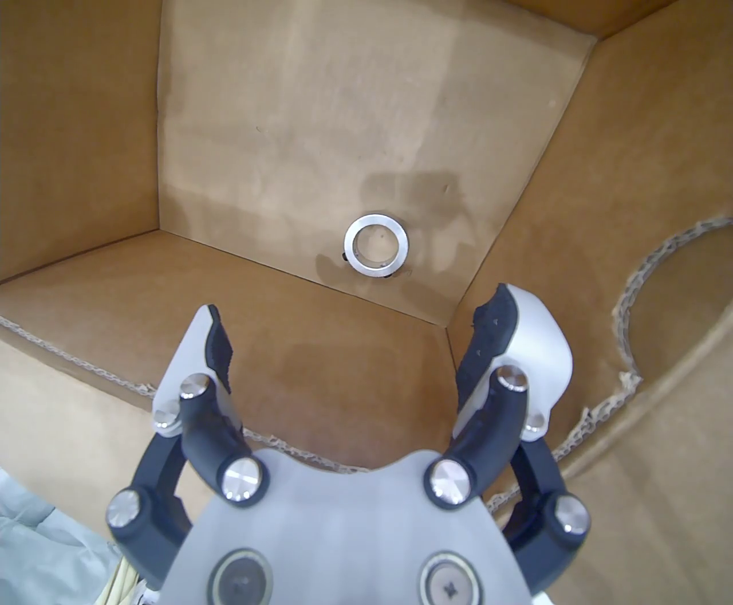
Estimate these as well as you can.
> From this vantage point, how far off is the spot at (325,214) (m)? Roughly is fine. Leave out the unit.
0.22
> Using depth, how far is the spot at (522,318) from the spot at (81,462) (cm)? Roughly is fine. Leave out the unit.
22
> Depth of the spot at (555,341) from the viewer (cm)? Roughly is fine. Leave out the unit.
8
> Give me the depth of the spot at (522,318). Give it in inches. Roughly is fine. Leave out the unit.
3
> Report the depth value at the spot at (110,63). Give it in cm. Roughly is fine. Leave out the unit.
16
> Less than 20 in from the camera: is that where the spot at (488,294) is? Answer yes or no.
yes
